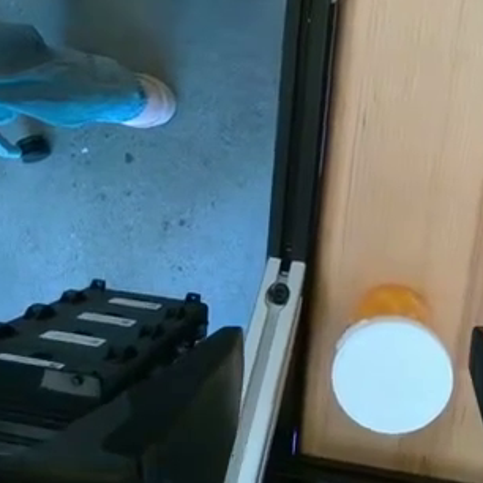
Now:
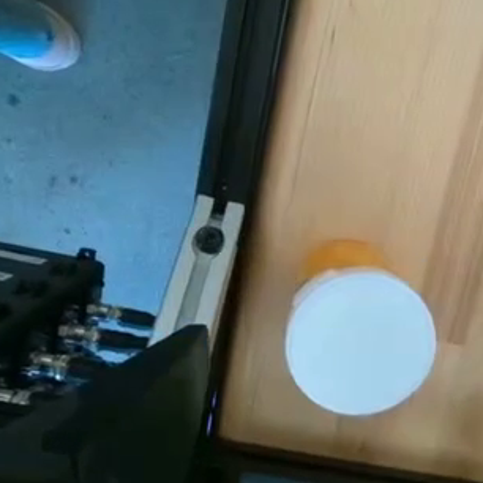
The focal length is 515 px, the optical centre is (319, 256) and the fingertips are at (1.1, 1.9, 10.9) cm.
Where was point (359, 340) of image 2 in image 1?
[389, 373]
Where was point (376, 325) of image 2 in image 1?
[402, 361]
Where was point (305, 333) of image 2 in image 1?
[348, 368]
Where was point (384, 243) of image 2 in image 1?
[423, 286]
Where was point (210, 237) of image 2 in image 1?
[279, 291]
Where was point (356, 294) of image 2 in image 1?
[383, 337]
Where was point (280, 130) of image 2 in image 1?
[329, 199]
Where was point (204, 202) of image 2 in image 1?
[273, 263]
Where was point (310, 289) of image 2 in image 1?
[348, 334]
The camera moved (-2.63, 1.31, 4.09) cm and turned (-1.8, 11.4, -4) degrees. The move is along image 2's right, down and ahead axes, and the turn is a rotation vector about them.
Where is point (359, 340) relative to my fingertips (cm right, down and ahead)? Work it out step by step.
Same point in image 1: (389, 373)
Lens distortion: small
Without the rotation = (389, 373) rotated by (1.8, -11.4, 4) degrees = (278, 356)
Shift in x = 278 - 359 = -81 px
Pixels from centre = 278 - 319 = -41 px
Depth = (focal length × move right - pixels from centre × move ahead) / shift = (515 × (-2.63) - (-41) × 4.09) / (-81) = (-1354.45 - (-167.69)) / (-81) = -1186.76 / (-81) = 14.7 cm
Right of the camera = (x - centre x) × depth / focal length = (359 - 319) × 14.7 / 515 = 1.1 cm
Down from the camera = (y - centre y) × depth / focal length = (340 - 256) × 14.7 / 515 = 2.4 cm
From the fingertips = (right, down, depth) - fingertips = (1.1, 2.4, 14.7) - (1.1, 1.9, 10.9) = (0.0, 0.5, 3.8) cm
Is that point where the fingertips would close? no
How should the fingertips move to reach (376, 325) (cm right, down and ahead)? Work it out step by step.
Same point in image 1: (402, 361)
Lens distortion: small
Without the rotation = (402, 361) rotated by (1.8, -11.4, 4) degrees = (292, 345)
Shift in x = 292 - 376 = -84 px
Pixels from centre = 292 - 319 = -27 px
Depth = (focal length × move right - pixels from centre × move ahead) / shift = (515 × (-2.63) - (-27) × 4.09) / (-84) = (-1354.45 - (-110.43)) / (-84) = -1244.02 / (-84) = 14.8 cm
Right of the camera = (x - centre x) × depth / focal length = (376 - 319) × 14.8 / 515 = 1.6 cm
Down from the camera = (y - centre y) × depth / focal length = (325 - 256) × 14.8 / 515 = 2.0 cm
From the fingertips = (right, down, depth) - fingertips = (1.6, 2.0, 14.8) - (1.1, 1.9, 10.9) = (0.5, 0.1, 3.9) cm
Is that point where the fingertips would close? no
